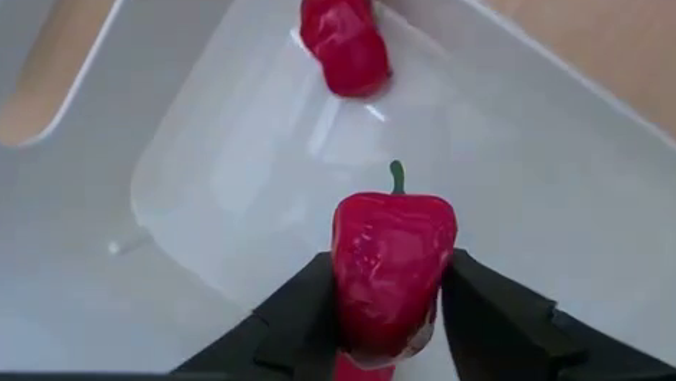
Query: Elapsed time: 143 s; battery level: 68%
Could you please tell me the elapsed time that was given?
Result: 143 seconds
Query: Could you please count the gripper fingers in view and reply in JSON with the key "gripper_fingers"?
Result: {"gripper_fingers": 2}
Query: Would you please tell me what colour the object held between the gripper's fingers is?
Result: The held object is red.
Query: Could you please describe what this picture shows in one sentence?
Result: A black two-fingered gripper holds a shiny red pepper with a green stem above a white plastic container, with more red objects below it and near the top.
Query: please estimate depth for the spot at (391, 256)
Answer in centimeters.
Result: 8.7 cm
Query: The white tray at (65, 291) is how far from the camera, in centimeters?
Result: 14.4 cm
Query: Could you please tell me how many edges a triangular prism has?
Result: Nine edges
